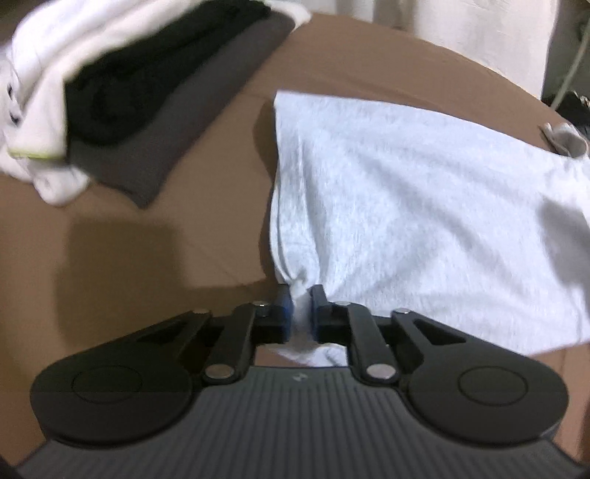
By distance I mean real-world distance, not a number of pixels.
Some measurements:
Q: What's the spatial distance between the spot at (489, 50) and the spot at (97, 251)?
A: 88.2 centimetres
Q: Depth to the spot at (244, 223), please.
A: 20.2 centimetres
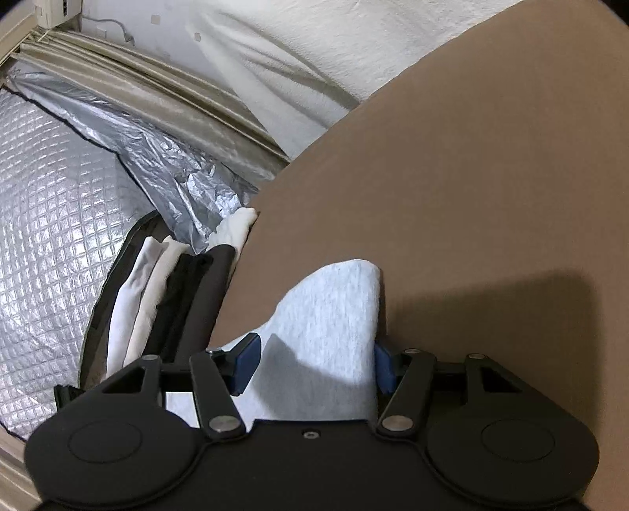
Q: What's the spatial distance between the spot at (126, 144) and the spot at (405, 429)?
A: 140.4 centimetres
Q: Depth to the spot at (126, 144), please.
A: 100.8 centimetres
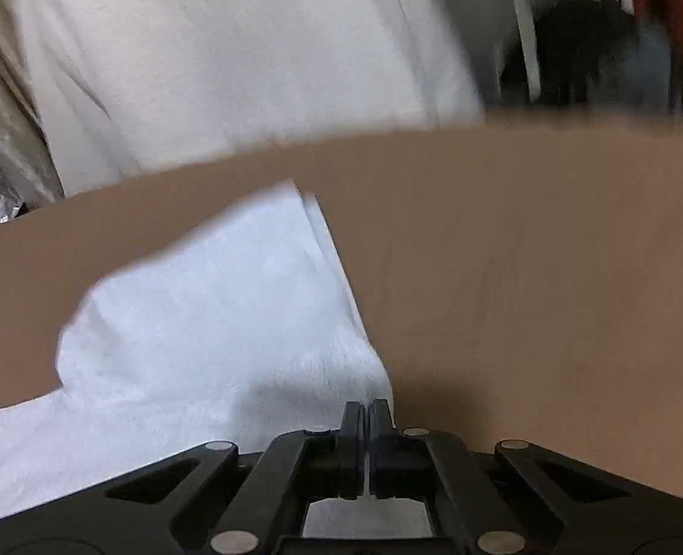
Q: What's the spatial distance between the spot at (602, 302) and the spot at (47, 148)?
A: 143.3 centimetres
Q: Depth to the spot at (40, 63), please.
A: 67.8 centimetres
